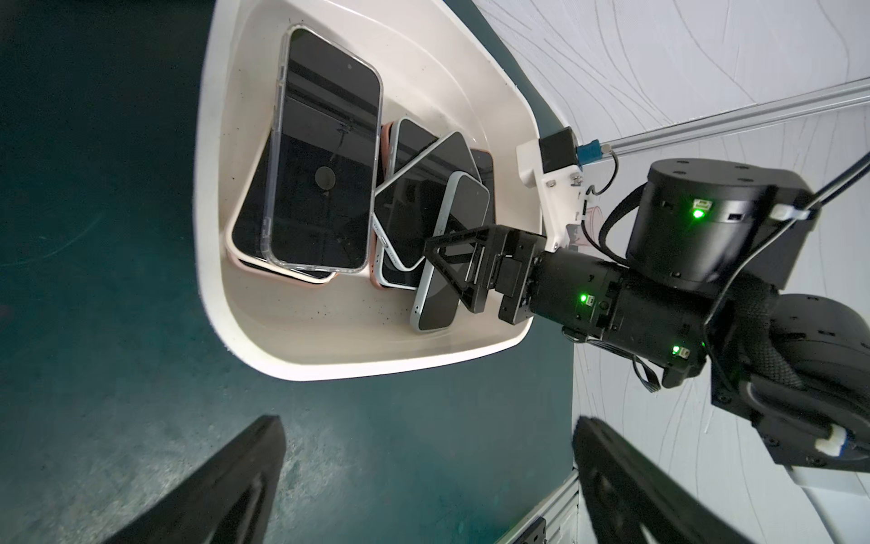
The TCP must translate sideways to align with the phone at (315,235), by 0.080 metres left.
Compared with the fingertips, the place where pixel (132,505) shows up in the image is lower.
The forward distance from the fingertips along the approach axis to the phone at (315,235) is 0.136 metres.
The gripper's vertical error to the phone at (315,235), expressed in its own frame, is 0.008 metres up.
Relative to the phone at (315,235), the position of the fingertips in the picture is lower.
